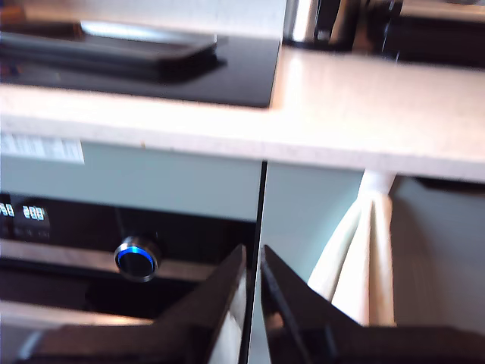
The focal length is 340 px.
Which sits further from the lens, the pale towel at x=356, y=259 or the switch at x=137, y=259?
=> The switch
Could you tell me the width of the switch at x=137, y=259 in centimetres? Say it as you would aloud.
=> Five centimetres
